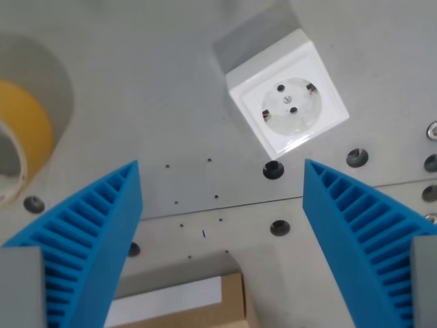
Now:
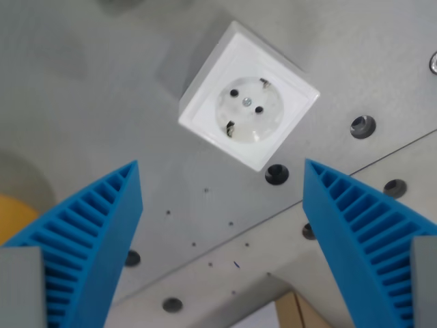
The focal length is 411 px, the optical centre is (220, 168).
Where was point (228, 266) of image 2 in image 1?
[196, 233]
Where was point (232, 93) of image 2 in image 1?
[279, 88]
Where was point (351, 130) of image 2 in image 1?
[347, 157]
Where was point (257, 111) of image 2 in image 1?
[292, 110]
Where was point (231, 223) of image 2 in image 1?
[216, 196]
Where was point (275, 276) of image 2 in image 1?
[231, 255]
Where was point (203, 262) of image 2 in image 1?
[175, 221]
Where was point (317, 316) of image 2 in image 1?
[251, 301]
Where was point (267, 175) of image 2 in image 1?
[264, 168]
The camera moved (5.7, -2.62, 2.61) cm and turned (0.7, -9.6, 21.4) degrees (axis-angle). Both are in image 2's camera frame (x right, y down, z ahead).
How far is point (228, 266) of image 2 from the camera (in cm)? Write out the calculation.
Match in image 1: (196, 233)
Lens distortion: small
Corrected for the turn = (196, 233) rotated by (-0.7, 9.6, -21.4) degrees = (290, 230)
Parallax in x = 290 − 228 = 62 px
Pixels from centre = 290 − 220 = 70 px
Depth = (focal length × move right − pixels from centre × move ahead) ÷ parallax = (411 × 5.7 − 70 × 2.61) ÷ 62 = (2342.7 − 182.7) ÷ 62 = 2160 ÷ 62 = 34.8 cm
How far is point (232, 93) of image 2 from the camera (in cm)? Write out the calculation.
Match in image 1: (279, 88)
Lens distortion: small
Corrected for the turn = (279, 88) rotated by (-0.7, 9.6, -21.4) degrees = (316, 61)
Parallax in x = 316 − 232 = 84 px
Pixels from centre = 316 − 220 = 96 px
Depth = (focal length × move right − pixels from centre × move ahead) ÷ parallax = (411 × 5.7 − 96 × 2.61) ÷ 84 = (2342.7 − 250.56) ÷ 84 = 2092.14 ÷ 84 = 24.9 cm
